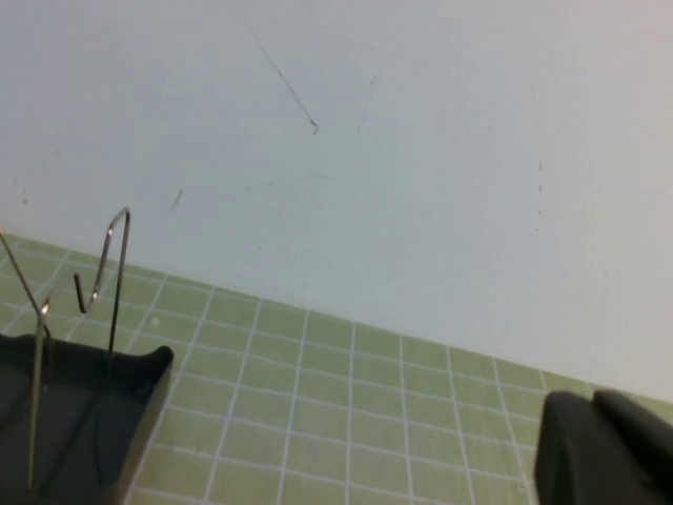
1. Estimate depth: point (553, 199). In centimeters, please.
approx. 55.2 centimeters
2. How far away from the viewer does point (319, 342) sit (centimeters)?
approx. 58.5 centimeters
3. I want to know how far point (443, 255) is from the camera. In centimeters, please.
approx. 58.6 centimeters
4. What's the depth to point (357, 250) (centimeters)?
approx. 59.1 centimeters
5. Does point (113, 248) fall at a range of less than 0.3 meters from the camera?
no
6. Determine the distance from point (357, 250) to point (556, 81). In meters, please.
approx. 0.219 meters
